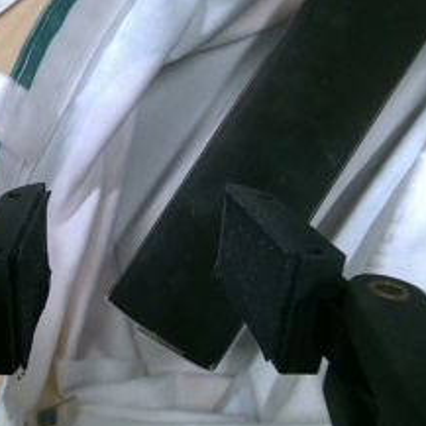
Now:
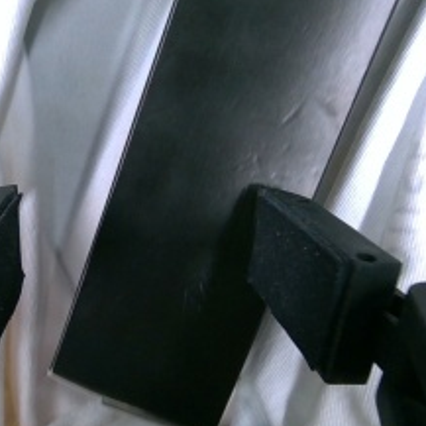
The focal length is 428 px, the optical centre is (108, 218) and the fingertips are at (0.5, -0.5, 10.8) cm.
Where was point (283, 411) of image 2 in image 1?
[268, 392]
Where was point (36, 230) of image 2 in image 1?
[113, 215]
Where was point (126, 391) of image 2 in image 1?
[155, 327]
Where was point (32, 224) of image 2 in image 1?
[111, 210]
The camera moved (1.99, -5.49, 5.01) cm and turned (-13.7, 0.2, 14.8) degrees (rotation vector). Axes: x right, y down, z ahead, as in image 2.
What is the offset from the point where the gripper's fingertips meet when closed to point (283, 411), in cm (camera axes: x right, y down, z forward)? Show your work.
Match in image 1: (268, 392)
Lens distortion: small
With the camera's turn undone = (268, 392) rotated by (13.7, -0.2, -14.8) degrees = (282, 240)
Parallax in y = 240 - 411 = -171 px
Pixels from centre = 240 - 218 = 22 px
Depth = (focal length * move down - pixels from centre * move ahead) / parallax = (428 * (-5.49) - 22 * 5.01) / (-171) = (-2349.72 - 110.22) / (-171) = -2459.94 / (-171) = 14.4 cm
Right of the camera: about 6.0 cm
Down from the camera: about 6.6 cm
From the fingertips = (right, down, depth) - fingertips = (6.0, 6.6, 14.4) - (0.5, -0.5, 10.8) = (5.5, 7.1, 3.6) cm
Is that point where the fingertips would close? no
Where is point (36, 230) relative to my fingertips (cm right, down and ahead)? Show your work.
Match in image 1: (113, 215)
Lens distortion: small
With the camera's turn undone = (113, 215) rotated by (13.7, -0.2, -14.8) degrees = (97, 111)
Parallax in y = 111 - 230 = -119 px
Pixels from centre = 111 - 218 = -107 px
Depth = (focal length * move down - pixels from centre * move ahead) / parallax = (428 * (-5.49) - (-107) * 5.01) / (-119) = (-2349.72 - (-536.07)) / (-119) = -1813.65 / (-119) = 15.2 cm
Right of the camera = (x - centre x) * depth / focal length = (36 - 108) * 15.2 / 428 = -2.6 cm
Down from the camera = (y - centre y) * depth / focal length = (230 - 218) * 15.2 / 428 = 0.4 cm
From the fingertips = (right, down, depth) - fingertips = (-2.6, 0.4, 15.2) - (0.5, -0.5, 10.8) = (-3.1, 0.9, 4.4) cm
Is that point where the fingertips would close? no
